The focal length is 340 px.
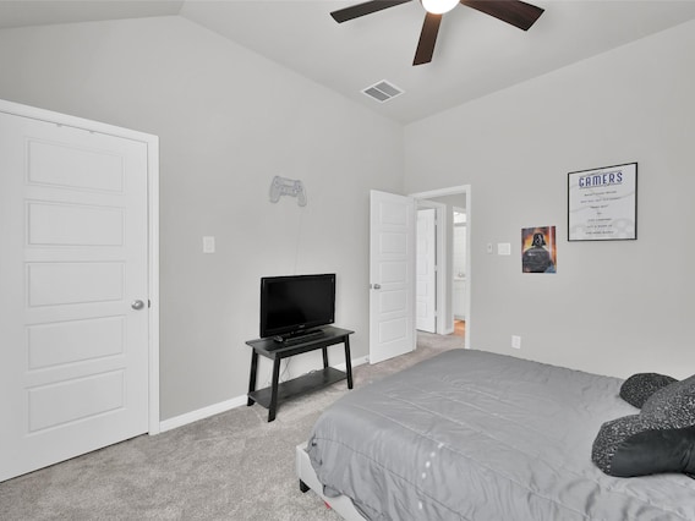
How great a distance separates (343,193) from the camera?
3848mm

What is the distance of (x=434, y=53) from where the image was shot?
2979mm

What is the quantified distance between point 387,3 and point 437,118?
2.38 metres

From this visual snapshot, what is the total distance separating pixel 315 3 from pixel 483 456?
2.95 meters

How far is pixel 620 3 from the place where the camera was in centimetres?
234

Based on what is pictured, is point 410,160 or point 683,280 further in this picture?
point 410,160

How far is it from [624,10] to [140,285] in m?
4.07

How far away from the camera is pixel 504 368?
2.10m

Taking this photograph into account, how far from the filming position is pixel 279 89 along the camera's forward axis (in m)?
3.29

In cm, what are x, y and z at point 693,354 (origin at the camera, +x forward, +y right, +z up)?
(252, 271, -73)

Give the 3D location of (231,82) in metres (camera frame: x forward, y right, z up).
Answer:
(2.95, -0.99, 1.53)

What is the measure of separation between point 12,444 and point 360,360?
9.42ft

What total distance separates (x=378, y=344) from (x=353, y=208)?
1.65 m

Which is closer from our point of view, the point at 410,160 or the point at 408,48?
the point at 408,48

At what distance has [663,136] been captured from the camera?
262 centimetres

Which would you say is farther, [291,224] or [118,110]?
[291,224]

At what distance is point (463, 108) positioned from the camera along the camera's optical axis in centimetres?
396

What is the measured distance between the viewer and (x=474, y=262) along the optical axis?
3.85 m

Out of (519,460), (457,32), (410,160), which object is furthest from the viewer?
(410,160)

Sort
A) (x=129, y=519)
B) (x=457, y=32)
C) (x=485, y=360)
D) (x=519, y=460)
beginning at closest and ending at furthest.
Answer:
(x=519, y=460) < (x=129, y=519) < (x=485, y=360) < (x=457, y=32)

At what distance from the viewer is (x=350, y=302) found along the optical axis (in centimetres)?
395

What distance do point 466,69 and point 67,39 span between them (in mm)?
3118

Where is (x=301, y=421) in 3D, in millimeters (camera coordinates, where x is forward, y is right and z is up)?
(2673, -355, -1263)
